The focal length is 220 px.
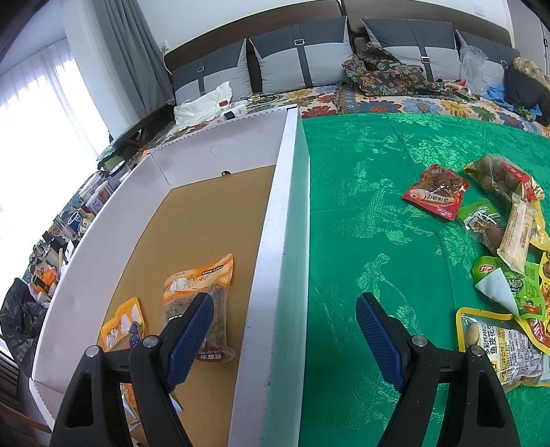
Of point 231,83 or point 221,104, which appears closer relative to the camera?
point 221,104

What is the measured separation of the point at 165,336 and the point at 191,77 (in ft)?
4.89

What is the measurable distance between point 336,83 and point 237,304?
1143mm

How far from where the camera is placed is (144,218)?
35.3 centimetres

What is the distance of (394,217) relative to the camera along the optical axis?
235 millimetres

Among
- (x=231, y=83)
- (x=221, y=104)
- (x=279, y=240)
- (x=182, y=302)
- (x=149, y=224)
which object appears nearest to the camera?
(x=279, y=240)

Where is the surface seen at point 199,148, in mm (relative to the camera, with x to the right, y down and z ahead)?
(-132, -132, 361)

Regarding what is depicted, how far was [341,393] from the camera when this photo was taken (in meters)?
0.13

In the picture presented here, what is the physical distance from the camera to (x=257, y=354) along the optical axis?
0.08 metres

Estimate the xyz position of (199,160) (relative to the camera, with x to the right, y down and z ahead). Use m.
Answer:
(-0.136, -0.115, 0.376)

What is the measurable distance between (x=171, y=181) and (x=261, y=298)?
0.39 m

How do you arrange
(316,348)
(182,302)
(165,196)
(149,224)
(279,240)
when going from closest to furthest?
1. (279,240)
2. (316,348)
3. (182,302)
4. (149,224)
5. (165,196)

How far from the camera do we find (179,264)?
0.27m

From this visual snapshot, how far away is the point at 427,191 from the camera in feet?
0.79

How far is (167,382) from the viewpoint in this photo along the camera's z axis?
5.3 centimetres

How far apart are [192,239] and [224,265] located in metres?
0.08

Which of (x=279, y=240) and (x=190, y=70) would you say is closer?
(x=279, y=240)

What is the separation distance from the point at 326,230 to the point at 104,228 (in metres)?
0.32

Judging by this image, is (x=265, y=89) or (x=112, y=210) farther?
(x=265, y=89)

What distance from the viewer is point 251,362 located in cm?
8.1

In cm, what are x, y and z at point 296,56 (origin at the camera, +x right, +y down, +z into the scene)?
(10.1, -87.4, 91.6)

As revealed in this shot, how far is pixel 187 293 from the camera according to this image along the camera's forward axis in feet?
0.74

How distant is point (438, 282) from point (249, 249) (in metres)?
0.21
